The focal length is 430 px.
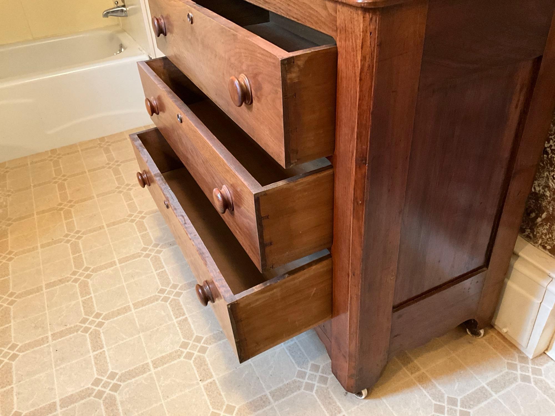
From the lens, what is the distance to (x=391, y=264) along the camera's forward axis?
71cm

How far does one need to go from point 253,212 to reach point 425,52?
310mm

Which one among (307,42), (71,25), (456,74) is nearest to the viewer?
(456,74)

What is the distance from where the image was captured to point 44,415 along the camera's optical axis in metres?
0.88

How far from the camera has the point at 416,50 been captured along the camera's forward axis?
519 millimetres

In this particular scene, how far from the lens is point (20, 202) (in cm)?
152

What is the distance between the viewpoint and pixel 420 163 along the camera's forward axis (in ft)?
2.10

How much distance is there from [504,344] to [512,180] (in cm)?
42

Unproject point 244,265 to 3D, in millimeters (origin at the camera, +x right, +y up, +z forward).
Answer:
(-70, -125, 927)

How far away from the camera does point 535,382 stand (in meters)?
0.89

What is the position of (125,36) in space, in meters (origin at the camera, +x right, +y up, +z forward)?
(-0.76, 0.85, 2.13)

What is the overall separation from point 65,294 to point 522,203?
3.65 ft

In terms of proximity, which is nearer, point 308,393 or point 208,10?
point 208,10

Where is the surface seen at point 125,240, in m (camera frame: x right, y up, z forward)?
(-0.47, -0.10, 1.32)

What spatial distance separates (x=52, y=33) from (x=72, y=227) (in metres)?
1.32

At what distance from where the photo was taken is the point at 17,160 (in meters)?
1.77

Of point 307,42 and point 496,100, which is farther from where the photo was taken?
point 307,42

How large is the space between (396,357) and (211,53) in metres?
0.73

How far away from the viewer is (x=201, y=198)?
3.76 ft

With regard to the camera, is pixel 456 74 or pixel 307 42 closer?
pixel 456 74

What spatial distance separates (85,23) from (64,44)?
0.52 ft

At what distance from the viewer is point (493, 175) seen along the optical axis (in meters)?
0.75

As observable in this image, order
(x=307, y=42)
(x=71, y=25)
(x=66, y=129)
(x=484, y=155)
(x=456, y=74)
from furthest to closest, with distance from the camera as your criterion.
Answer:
(x=71, y=25)
(x=66, y=129)
(x=307, y=42)
(x=484, y=155)
(x=456, y=74)
